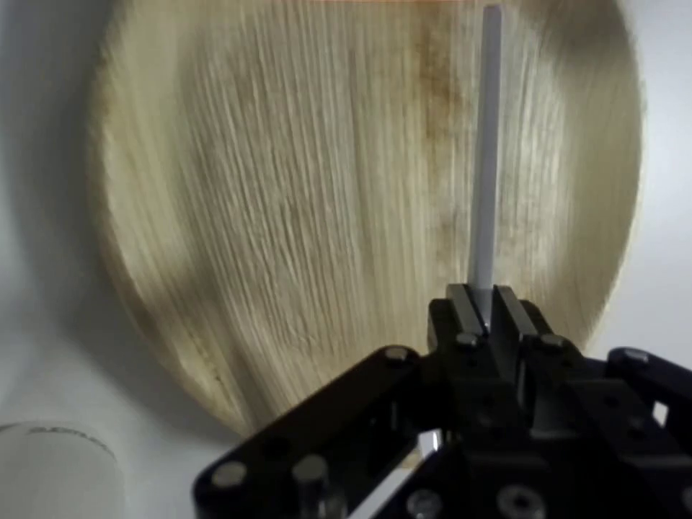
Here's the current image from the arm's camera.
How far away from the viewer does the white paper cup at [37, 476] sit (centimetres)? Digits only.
15.2

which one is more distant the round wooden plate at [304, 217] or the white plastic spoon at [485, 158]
round wooden plate

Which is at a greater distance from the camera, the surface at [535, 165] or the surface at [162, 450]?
surface at [535, 165]

